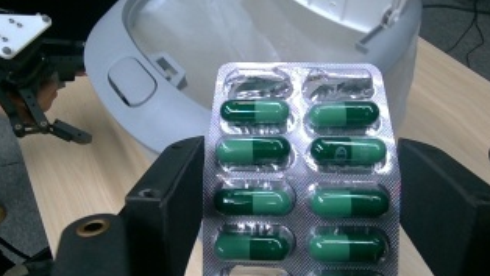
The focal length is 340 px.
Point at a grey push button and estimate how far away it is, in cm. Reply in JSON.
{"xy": [131, 81], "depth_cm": 19.6}
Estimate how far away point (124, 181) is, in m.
0.45
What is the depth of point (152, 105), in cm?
18.5
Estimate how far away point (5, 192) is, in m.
1.27
